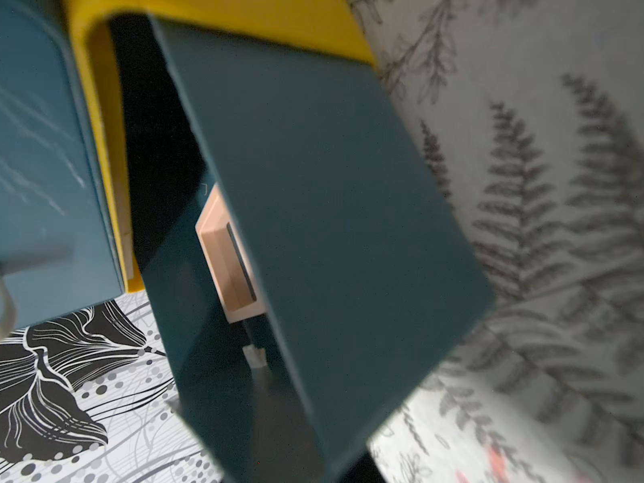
excess range of point (158, 399) relative to point (448, 366) = 425 mm
point (465, 104) camera depth = 72 mm
d(point (214, 106), point (448, 366)) = 98 mm
lens-to-point (78, 322) distance = 462 mm
straight-line distance point (465, 104) to point (296, 56) = 44 mm
camera range to point (296, 56) = 62 mm
point (214, 106) distance to camera = 47 mm
point (73, 426) depth value = 436 mm
